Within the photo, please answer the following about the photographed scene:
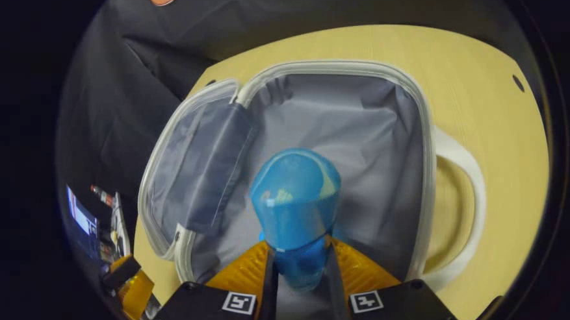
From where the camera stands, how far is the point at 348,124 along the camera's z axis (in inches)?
10.12

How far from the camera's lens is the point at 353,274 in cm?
8.4

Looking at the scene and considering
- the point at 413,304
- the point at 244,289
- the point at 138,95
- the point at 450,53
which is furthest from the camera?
the point at 138,95

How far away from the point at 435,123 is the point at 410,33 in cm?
29.7

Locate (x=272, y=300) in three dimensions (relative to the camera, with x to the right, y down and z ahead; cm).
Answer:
(-0.7, 6.6, 7.1)

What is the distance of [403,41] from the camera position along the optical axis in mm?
341

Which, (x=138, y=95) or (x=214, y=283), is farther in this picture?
(x=138, y=95)

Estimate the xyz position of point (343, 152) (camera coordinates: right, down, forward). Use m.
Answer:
(0.071, -0.012, 0.252)

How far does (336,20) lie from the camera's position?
0.46 metres

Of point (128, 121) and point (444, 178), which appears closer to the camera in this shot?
point (444, 178)

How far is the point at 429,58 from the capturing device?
294 mm

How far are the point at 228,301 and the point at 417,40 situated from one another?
0.54 meters

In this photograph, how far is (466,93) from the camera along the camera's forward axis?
0.23 m

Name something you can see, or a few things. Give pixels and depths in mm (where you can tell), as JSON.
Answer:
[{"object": "white handle", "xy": [479, 209]}, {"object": "suitcase", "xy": [339, 125], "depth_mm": 263}, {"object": "blue bottle", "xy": [296, 203]}]

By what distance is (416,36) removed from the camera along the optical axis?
332 millimetres

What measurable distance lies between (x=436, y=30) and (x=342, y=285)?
582mm

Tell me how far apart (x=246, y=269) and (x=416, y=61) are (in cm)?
43.5

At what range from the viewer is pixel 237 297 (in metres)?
0.06
